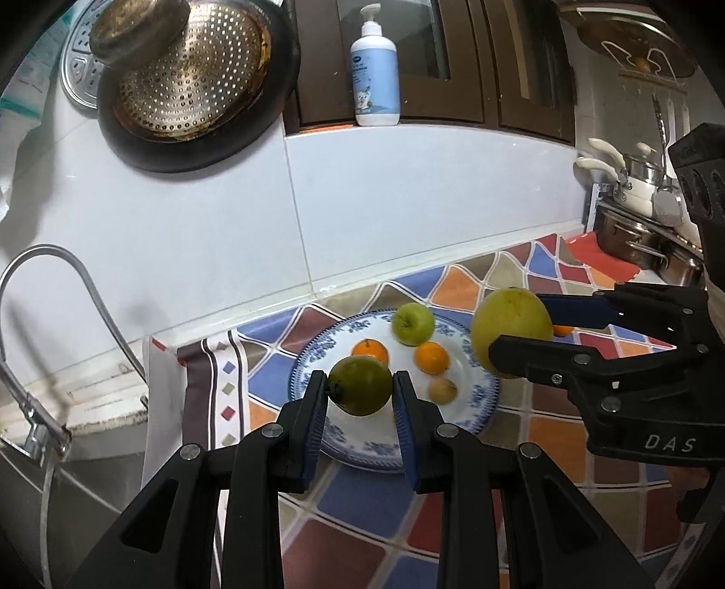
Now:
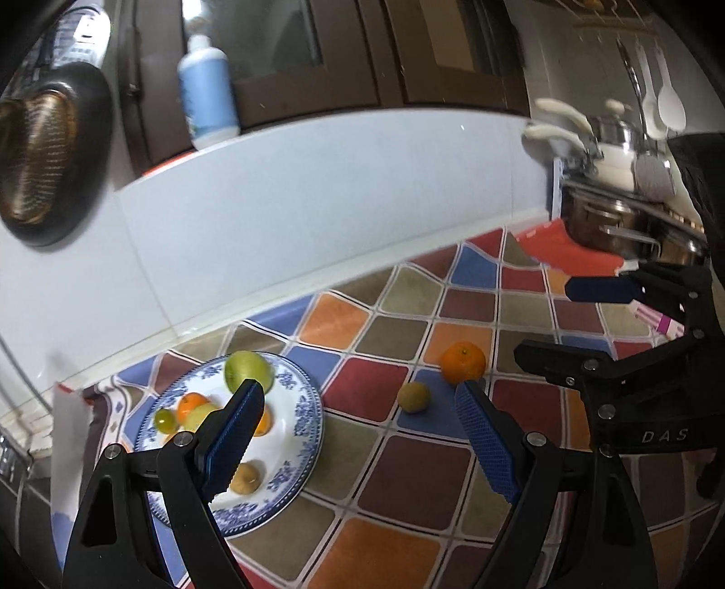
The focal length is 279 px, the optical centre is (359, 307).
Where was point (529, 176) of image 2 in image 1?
[573, 195]
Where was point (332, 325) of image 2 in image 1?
[455, 293]
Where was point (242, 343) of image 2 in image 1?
[384, 301]
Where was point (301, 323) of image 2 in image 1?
[434, 288]
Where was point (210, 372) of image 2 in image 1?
[358, 326]
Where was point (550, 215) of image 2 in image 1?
[585, 228]
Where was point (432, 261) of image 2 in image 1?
[518, 252]
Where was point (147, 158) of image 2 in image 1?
[298, 116]
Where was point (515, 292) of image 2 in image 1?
[571, 281]
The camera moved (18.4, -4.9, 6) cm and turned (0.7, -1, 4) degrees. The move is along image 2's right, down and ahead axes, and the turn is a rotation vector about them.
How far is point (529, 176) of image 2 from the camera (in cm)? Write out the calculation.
In image 1: (573, 195)
Lens distortion: too large to triangulate
Depth by eye ≈ 42.8 cm
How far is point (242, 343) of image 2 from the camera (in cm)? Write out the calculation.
In image 1: (384, 301)
Lens distortion: too large to triangulate
Depth by eye ≈ 31.3 cm
